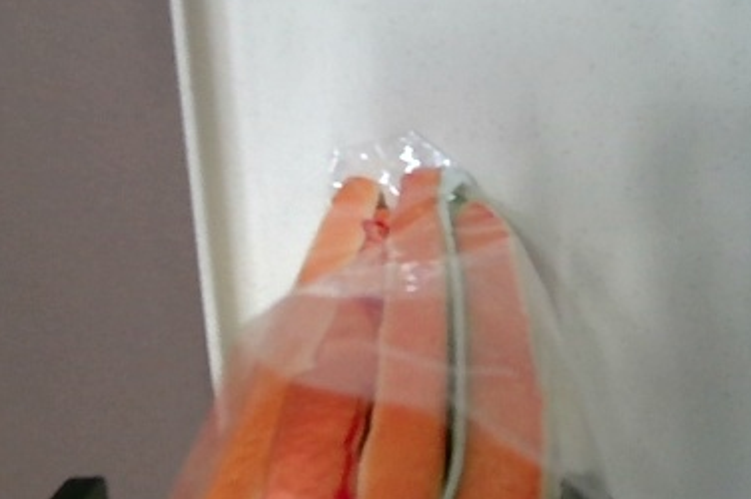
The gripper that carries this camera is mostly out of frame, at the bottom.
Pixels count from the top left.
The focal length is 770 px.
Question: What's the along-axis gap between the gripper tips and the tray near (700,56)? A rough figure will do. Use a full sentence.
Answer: Counting only the direction the gripper points, the tray near (700,56) is ahead of the jaw tips by 4 cm.

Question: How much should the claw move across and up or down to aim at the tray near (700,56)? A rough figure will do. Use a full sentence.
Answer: The alignment correction needed for the tray near (700,56) in the tool frame is 8 cm to the right and 9 cm up.

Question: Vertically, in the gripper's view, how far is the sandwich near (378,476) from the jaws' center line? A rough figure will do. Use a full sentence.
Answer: On the wrist cam picture, the sandwich near (378,476) is away from where the fingers aim, vertically, by 2 cm up.

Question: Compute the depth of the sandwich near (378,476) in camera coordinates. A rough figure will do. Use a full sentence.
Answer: Relative to the camera, the sandwich near (378,476) sits at a depth of 12 cm.

